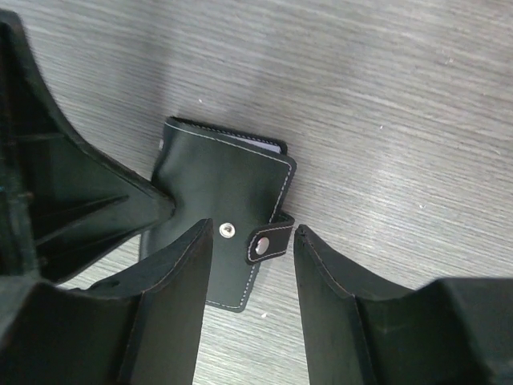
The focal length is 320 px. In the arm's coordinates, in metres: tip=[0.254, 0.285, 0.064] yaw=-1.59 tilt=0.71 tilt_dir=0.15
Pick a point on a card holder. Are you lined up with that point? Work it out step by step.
Card holder: at (227, 176)
Spot straight below the gripper: (260, 214)
Error right in the picture ~ -0.018 m
Error up in the picture ~ 0.022 m
Picture right, in the arm's axes = (cos(yaw), sin(yaw)) = (cos(-1.59), sin(-1.59)) = (-0.019, -1.000)
Picture up, in the arm's axes = (-sin(yaw), cos(yaw)) = (1.000, -0.019)
Move = error right * picture right + error up * picture up = -0.018 * (-0.019, -1.000) + 0.022 * (1.000, -0.019) = (0.022, 0.018) m
Target = tip + move = (0.254, 0.285) + (0.022, 0.018) = (0.276, 0.303) m
Length of the move = sqrt(0.022**2 + 0.018**2) = 0.028 m
Lined up (within 0.02 m)? 0.028 >= 0.02, so no
